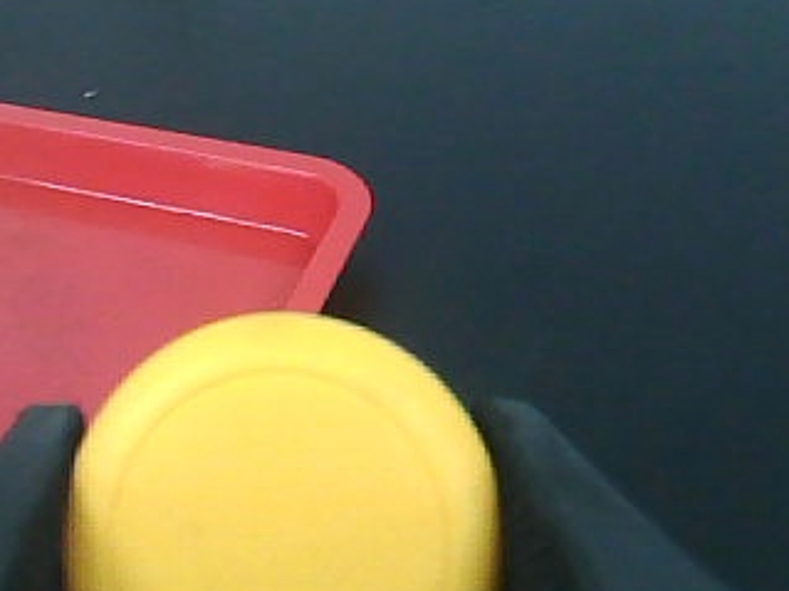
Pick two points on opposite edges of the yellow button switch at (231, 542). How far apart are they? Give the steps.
Physical size: about 3.5 cm
Opposite edges: (71, 524), (496, 573)
Size in pixels = sqrt((496 - 71)^2 + (573 - 524)^2) = 428 px
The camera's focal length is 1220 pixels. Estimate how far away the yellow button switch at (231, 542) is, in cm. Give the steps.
Distance = focal length * physical size / size in pixels = 1220 * 3.5 / 428 = 10.0 cm
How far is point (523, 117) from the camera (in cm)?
63.7
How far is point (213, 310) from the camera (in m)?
0.528
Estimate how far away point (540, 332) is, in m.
0.508
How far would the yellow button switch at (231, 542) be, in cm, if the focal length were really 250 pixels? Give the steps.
Distance = focal length * physical size / size in pixels = 250 * 3.5 / 428 = 2.0 cm
